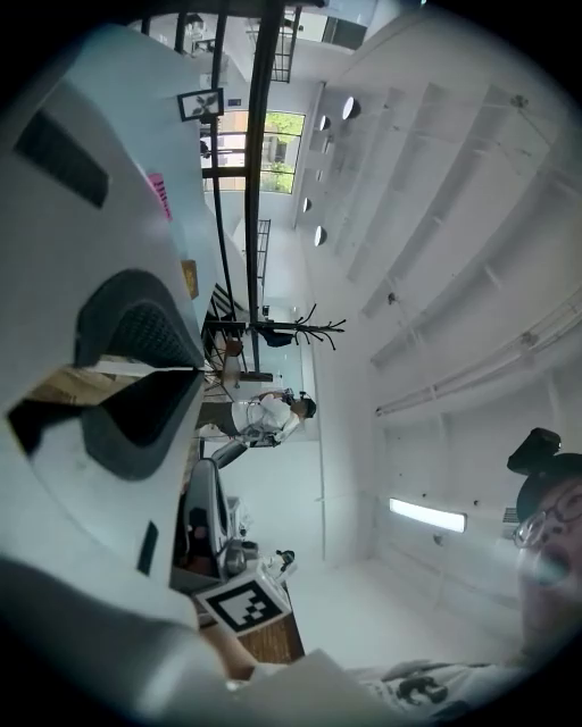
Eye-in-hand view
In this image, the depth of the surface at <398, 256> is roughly 2.71 meters.
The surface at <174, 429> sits 0.07 meters from the camera.
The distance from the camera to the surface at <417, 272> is 2.47 meters.
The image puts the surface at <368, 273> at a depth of 3.88 meters.
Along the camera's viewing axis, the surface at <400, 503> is 1.69 meters out.
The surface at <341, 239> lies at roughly 4.59 meters from the camera.
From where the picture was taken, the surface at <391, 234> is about 2.89 meters away.
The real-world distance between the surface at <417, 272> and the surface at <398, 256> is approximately 0.54 meters.
